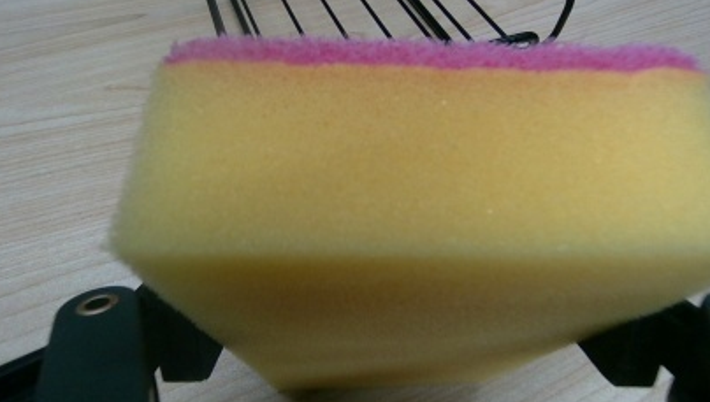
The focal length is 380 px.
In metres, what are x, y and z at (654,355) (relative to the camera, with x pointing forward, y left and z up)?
(0.077, -0.061, -0.031)

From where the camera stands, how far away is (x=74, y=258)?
146mm

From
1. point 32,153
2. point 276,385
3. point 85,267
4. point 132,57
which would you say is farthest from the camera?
point 132,57

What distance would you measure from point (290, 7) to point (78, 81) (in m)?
0.124

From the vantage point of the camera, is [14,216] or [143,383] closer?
[143,383]

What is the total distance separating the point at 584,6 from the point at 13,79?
33.6 cm

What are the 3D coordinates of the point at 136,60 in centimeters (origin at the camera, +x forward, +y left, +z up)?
(20.3, 11.8, 7.6)

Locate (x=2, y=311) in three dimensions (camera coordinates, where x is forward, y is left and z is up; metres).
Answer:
(0.135, 0.126, -0.039)

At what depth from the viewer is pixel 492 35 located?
0.226 meters

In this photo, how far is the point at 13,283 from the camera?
14.0cm

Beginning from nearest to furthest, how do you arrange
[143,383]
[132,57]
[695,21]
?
[143,383], [132,57], [695,21]

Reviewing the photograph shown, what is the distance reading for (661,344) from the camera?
0.076 m

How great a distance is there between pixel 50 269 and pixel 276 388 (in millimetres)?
98

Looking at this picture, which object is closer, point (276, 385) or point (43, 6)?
point (276, 385)

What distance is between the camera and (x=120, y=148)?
6.83 inches

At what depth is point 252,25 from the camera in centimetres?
22.3

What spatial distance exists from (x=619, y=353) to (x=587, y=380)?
66 mm

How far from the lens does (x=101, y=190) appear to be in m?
0.162

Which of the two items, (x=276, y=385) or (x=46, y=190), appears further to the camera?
(x=46, y=190)

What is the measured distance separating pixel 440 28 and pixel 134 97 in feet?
0.568

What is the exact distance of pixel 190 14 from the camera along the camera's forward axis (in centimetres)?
22.5

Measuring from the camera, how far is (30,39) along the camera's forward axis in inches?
8.17
